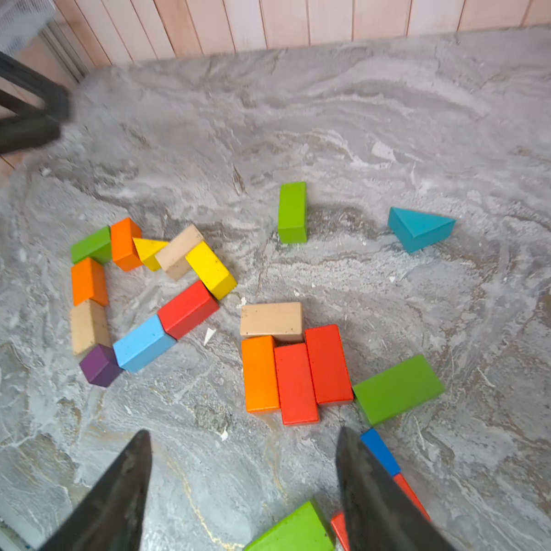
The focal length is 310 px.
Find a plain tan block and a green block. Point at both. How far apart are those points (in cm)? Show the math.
Plain tan block: at (278, 320), depth ≈ 29.3 cm
Green block: at (406, 385), depth ≈ 24.0 cm
Offset in the image plane ≈ 10.3 cm
Depth offset = 29.3 − 24.0 = 5.3 cm
Distance = √(offset in the image plane² + depth offset²) = √(10.3² + 5.3²) = 11.6 cm
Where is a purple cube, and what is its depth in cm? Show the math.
Location: (100, 368)
Edge pixels: (88, 352), (114, 379)
Span in the image = √((114 − 88)² + (379 − 352)²) = 37 px
Physical span ≈ 3.9 cm
Distance from the camera = focal length × physical span ÷ span in the image = 310 × 3.9 ÷ 37 = 32.7 cm
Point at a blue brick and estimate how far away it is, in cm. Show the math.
Location: (146, 343)
Edge pixels: (118, 363), (163, 330)
Span in the image = √((163 − 118)² + (363 − 330)²) = 56 px
Physical span ≈ 5.7 cm
Distance from the camera = focal length × physical span ÷ span in the image = 310 × 5.7 ÷ 56 = 31.6 cm
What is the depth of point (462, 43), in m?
0.42
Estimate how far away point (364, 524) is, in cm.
7.7
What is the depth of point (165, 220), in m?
0.44
